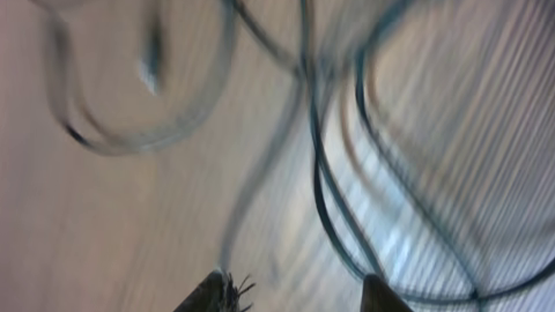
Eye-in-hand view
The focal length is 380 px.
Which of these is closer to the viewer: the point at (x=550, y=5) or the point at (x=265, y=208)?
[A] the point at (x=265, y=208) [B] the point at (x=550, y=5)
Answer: [B]
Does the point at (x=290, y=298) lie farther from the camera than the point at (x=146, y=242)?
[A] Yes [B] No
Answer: [B]
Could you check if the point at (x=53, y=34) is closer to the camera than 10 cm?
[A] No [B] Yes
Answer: [A]
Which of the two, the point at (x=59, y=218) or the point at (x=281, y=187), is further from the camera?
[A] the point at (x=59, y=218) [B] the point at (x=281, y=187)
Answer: [A]
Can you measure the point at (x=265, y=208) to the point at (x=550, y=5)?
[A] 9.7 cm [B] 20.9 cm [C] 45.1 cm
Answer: [B]
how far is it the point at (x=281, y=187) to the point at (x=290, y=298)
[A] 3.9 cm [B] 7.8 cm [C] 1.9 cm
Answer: [B]
